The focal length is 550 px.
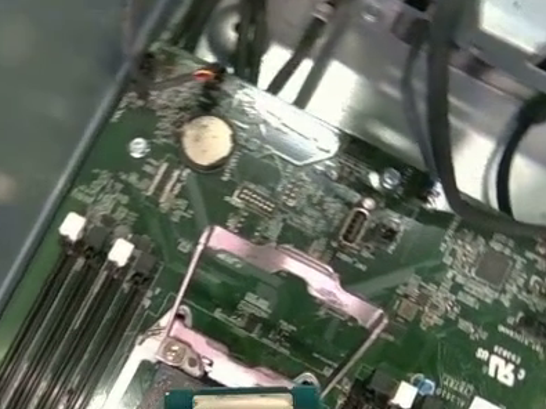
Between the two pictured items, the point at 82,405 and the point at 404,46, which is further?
the point at 404,46

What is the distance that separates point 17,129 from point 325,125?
0.119 meters

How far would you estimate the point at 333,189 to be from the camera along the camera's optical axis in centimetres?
22.3

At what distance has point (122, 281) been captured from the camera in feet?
0.678

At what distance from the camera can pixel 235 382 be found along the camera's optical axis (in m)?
0.203

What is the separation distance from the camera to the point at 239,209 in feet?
0.717

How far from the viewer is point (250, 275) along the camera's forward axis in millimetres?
214

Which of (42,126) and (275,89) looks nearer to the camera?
(42,126)

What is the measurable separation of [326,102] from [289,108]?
0.077ft

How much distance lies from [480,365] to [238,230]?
108 mm

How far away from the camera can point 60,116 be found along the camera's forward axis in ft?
0.600

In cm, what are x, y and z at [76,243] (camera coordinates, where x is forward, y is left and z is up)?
(20.0, 7.4, -1.5)

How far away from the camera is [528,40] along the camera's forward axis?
14.9 centimetres

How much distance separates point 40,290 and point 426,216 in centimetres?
15.4

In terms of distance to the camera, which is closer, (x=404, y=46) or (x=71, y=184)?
(x=71, y=184)

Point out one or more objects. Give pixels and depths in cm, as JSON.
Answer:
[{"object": "cpu cover", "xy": [279, 283], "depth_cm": 21.4}]

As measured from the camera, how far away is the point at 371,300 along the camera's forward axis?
21.7 centimetres

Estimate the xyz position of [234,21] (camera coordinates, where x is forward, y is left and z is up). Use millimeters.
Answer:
(246, 17, 79)
